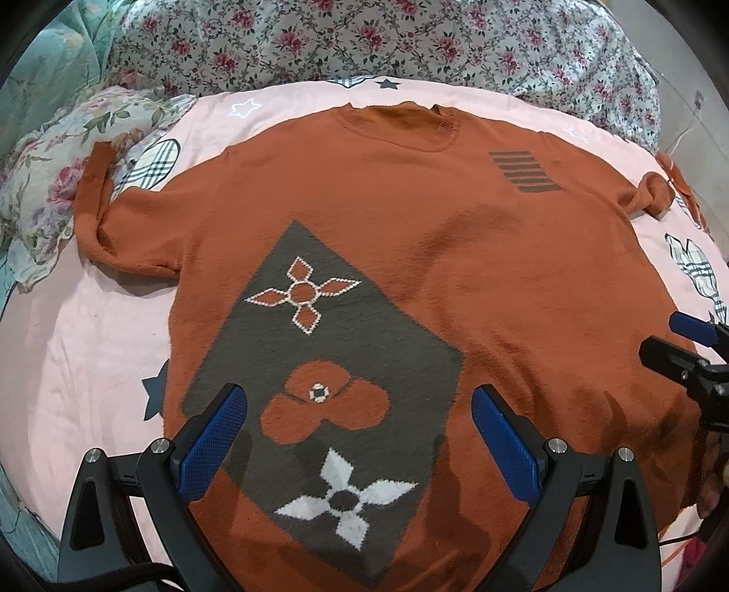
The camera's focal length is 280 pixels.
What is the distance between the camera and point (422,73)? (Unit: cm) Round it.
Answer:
40 cm
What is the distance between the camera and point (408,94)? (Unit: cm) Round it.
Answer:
37 cm
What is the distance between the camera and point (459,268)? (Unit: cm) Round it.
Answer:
20 cm
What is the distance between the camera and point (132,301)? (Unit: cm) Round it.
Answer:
18 cm
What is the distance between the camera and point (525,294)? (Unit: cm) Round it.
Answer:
18 cm
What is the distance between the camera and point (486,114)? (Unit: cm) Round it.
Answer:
36 cm
